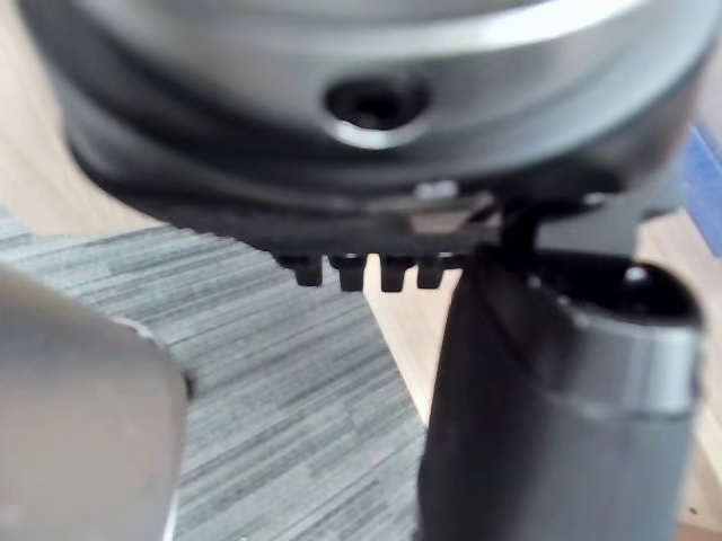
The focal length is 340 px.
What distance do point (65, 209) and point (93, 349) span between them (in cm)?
45.3

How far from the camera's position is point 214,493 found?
500 millimetres

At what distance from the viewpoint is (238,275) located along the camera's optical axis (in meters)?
0.587

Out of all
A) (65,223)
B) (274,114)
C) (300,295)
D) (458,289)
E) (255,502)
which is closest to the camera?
(274,114)

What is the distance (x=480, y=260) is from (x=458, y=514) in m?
0.042

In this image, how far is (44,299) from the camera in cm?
9.8

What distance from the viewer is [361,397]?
617mm

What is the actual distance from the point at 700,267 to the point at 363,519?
1.884 ft

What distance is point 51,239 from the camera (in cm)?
50.2

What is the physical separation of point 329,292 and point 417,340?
0.191 meters

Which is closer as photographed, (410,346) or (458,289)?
(458,289)

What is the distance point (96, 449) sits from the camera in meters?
0.099

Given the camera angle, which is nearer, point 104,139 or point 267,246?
point 104,139

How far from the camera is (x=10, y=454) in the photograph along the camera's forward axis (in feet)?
0.248

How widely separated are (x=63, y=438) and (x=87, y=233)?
583 millimetres

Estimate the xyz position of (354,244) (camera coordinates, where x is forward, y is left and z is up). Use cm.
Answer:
(7.5, 0.5, 1.1)

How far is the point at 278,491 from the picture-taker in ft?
1.744

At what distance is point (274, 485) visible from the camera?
533 millimetres

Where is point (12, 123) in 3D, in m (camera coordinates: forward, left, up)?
(0.281, 0.318, 0.151)

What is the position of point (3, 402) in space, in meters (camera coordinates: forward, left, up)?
(0.076, 0.087, -0.025)

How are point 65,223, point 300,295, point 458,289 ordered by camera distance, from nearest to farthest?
point 458,289 < point 65,223 < point 300,295

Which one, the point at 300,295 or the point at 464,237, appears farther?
the point at 300,295
